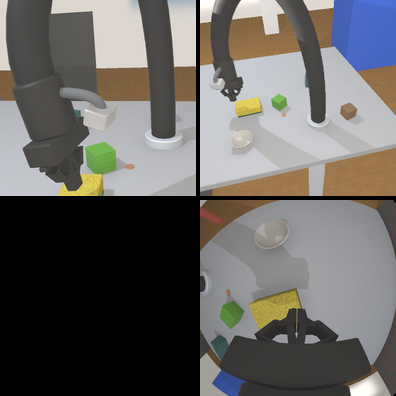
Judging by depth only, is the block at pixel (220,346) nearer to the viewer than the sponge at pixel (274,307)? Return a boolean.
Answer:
false
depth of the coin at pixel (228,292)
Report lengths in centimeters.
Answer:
approximately 18.9 cm
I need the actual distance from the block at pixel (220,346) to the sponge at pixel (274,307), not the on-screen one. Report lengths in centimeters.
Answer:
approximately 30.7 cm
